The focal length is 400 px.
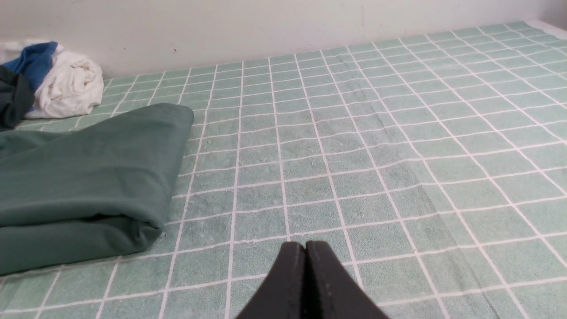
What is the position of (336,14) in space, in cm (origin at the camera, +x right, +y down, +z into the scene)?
(7.8, -26.9, 71.1)

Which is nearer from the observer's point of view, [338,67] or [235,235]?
[235,235]

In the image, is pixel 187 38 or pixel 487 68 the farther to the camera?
pixel 187 38

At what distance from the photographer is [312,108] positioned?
1.758 feet

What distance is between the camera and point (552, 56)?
59.1 cm

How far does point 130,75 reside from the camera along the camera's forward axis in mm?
745

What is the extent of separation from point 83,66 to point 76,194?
417 millimetres

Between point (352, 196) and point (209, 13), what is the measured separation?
480 mm

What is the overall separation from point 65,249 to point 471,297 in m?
0.306

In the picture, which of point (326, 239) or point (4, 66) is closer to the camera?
point (326, 239)

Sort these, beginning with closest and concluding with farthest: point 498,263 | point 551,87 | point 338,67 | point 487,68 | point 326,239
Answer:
1. point 498,263
2. point 326,239
3. point 551,87
4. point 487,68
5. point 338,67

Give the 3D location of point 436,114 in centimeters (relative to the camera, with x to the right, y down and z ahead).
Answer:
(17.3, -6.2, 48.4)

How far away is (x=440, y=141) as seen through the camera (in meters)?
0.434

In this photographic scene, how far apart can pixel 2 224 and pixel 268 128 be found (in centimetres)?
28.5

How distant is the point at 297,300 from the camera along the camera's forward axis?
0.273ft

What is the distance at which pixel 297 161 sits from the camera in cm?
43.2

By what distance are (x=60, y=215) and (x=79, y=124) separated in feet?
0.969

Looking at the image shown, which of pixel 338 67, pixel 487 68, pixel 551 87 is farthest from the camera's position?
pixel 338 67

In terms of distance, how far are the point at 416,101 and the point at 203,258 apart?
34.2 cm

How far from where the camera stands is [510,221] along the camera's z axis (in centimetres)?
32.2

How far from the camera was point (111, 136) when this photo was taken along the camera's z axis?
44.6 cm

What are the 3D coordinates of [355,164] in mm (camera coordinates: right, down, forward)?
(65, -2, 415)

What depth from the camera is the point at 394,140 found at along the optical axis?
446 millimetres
